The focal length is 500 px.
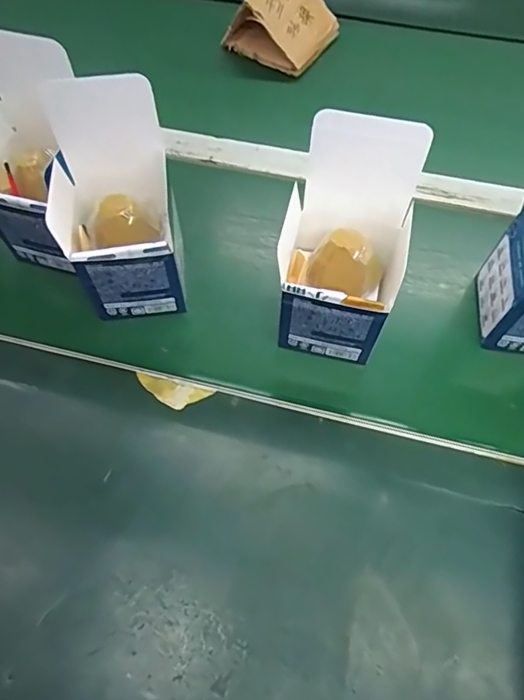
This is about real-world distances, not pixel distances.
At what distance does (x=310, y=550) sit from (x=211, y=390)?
5.96 inches

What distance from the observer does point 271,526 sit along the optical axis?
15.39 inches

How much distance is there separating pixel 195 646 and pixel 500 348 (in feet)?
1.125

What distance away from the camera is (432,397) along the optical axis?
0.451m

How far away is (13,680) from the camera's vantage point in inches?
13.40

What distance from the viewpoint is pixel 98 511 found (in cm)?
39.5

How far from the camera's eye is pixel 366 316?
1.253ft

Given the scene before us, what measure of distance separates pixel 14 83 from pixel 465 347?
1.469 ft

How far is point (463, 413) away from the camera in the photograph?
17.50 inches

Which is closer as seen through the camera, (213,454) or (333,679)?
(333,679)

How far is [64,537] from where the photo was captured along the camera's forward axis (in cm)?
38.4

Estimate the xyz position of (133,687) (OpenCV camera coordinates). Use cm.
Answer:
(-8.6, 22.5, 33.9)

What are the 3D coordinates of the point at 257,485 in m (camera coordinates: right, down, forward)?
(-0.004, 0.108, 0.404)

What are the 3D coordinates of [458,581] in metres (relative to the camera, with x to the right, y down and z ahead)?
(0.141, 0.166, 0.367)

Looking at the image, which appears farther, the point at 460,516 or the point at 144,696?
the point at 460,516

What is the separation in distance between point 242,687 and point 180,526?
0.114m

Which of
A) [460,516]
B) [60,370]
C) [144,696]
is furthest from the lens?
[60,370]

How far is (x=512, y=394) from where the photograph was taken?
441 mm

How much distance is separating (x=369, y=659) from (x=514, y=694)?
0.095 metres

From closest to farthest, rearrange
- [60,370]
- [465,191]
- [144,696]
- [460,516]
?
[144,696] < [460,516] < [60,370] < [465,191]

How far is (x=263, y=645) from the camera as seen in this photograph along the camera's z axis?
1.159ft

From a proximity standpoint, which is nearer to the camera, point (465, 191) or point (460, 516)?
point (460, 516)

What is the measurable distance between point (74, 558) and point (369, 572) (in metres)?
0.220
